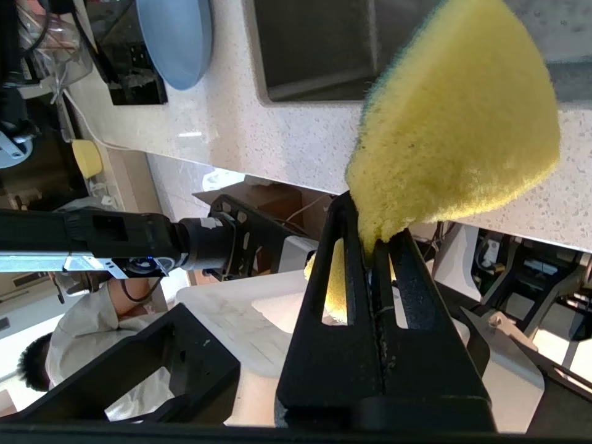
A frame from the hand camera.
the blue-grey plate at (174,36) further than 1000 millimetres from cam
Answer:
No.
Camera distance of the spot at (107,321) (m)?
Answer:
1.294 metres.
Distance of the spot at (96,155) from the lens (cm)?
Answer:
127.5 centimetres.
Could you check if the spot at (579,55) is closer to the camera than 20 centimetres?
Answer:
No.
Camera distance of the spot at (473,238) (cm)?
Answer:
108.6 centimetres.
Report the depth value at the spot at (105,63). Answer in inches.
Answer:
37.1 inches.
